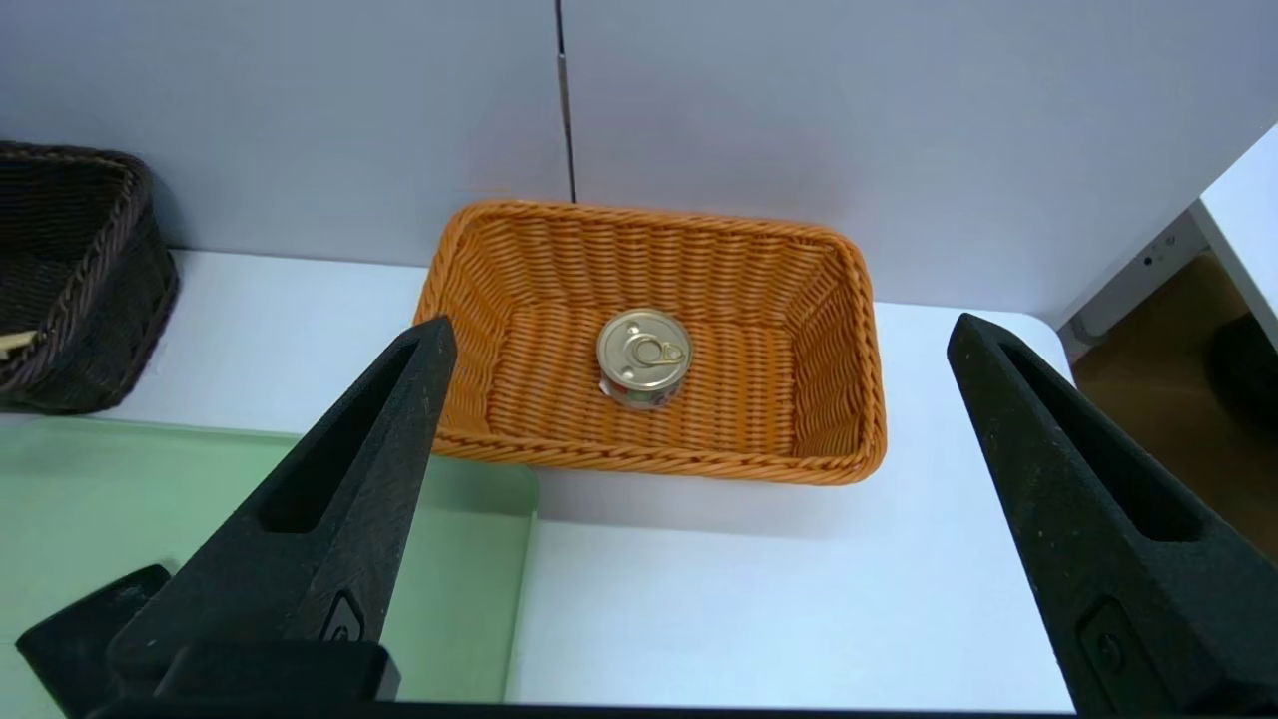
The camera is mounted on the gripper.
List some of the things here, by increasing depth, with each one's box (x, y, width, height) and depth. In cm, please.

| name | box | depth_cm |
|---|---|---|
| dark brown wicker basket | [0, 142, 178, 271] | 40.6 |
| green plastic tray | [0, 418, 538, 299] | 42.9 |
| small tin can | [596, 309, 97, 100] | 45.4 |
| brown wicker basket | [416, 201, 470, 283] | 48.4 |

